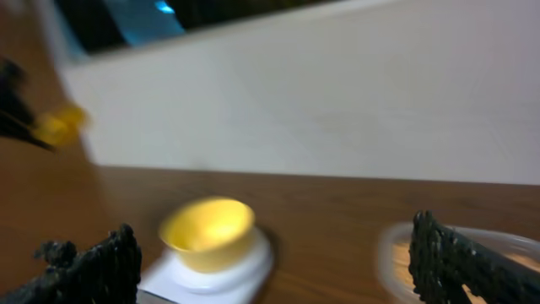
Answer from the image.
The pale yellow-green bowl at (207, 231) lies ahead of the gripper tips, along the gripper axis, by 25.2 cm.
The displacement from the fingertips to the white scale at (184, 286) in the end-effector frame is 10.5 cm left, 22.5 cm down and 16.6 cm forward.
The left/right gap between the gripper fingers and the pale yellow-green bowl measures 9.3 cm left.
